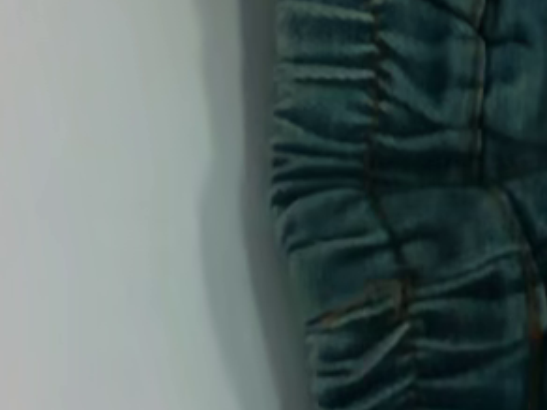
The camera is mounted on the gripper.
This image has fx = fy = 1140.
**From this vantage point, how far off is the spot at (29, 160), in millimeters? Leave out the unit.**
182

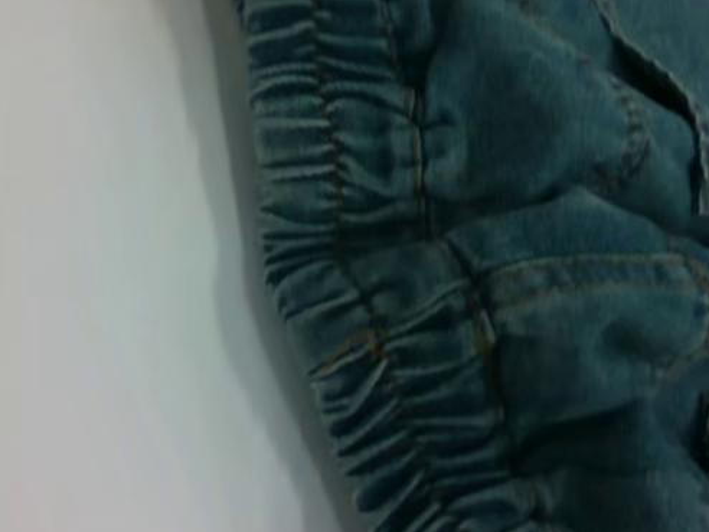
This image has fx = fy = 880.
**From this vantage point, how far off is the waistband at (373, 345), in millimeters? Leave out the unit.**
200

